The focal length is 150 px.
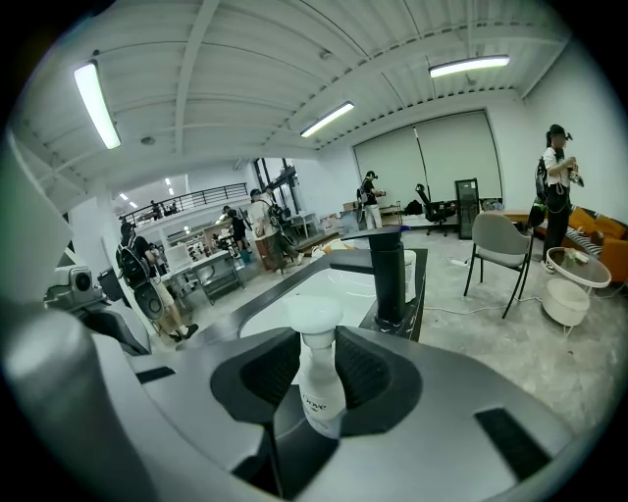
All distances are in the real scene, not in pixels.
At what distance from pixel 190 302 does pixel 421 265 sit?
11.423 ft

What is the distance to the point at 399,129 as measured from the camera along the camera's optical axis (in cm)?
282.7

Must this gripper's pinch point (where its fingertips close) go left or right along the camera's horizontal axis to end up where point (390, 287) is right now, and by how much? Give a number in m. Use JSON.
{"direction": "right", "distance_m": 0.133}

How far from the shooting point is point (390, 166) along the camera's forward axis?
11.111 feet

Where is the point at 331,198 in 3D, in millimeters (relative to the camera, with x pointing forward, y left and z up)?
(4597, -443, 1781)

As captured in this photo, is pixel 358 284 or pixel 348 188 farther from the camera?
pixel 348 188

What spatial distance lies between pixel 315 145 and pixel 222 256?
3.921 m

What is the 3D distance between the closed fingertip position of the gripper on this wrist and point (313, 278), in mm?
514

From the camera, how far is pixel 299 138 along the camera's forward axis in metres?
3.234

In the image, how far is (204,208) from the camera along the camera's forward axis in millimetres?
4167

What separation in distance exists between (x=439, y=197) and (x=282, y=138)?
4075 mm

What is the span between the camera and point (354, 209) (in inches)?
152.76

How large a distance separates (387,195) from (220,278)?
14.817 feet

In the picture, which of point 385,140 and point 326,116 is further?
point 385,140

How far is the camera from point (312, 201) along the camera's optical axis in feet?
16.463

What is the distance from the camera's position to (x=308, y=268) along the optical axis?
2.307 feet

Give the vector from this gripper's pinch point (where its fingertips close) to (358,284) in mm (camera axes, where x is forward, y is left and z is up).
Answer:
(424, -159, -62)

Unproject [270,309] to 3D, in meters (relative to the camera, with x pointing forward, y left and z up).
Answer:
(0.475, 0.160, -0.189)

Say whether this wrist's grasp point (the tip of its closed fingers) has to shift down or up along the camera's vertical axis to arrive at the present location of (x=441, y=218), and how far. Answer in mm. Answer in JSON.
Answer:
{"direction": "up", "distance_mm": 836}

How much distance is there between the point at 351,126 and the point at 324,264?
4281mm

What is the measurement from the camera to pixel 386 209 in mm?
3724

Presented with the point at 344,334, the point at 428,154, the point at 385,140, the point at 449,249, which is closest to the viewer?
the point at 344,334

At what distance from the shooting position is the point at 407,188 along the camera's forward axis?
3.333 meters

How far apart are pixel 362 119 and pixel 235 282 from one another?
15.700 ft

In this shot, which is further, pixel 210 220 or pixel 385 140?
pixel 210 220

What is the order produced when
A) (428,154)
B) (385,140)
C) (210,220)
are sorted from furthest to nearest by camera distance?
(210,220) > (385,140) > (428,154)

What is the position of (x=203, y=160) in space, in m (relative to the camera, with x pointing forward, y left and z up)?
(2.454, 2.486, 2.048)
